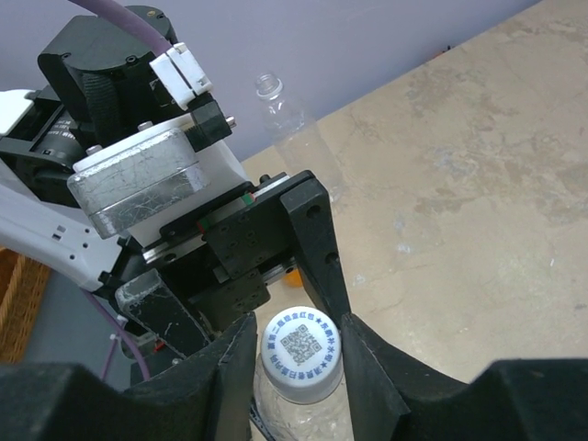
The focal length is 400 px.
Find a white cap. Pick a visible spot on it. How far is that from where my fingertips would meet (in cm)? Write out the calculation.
Where the fingertips would meet: at (298, 323), depth ≈ 14.6 cm
White cap: at (301, 337), depth ≈ 13.6 cm
Ahead = object depth - fingertip depth = 13.6 - 14.6 = -1.0 cm
Right of the fingertips ≈ 0.1 cm
Down from the fingertips ≈ 0.2 cm
Distance = sqrt(ahead^2 + right^2 + down^2) = sqrt((-1.0)^2 + 0.1^2 + 0.2^2) = 1.0 cm
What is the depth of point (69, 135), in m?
0.258
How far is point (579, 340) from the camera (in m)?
0.373
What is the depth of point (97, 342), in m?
0.615
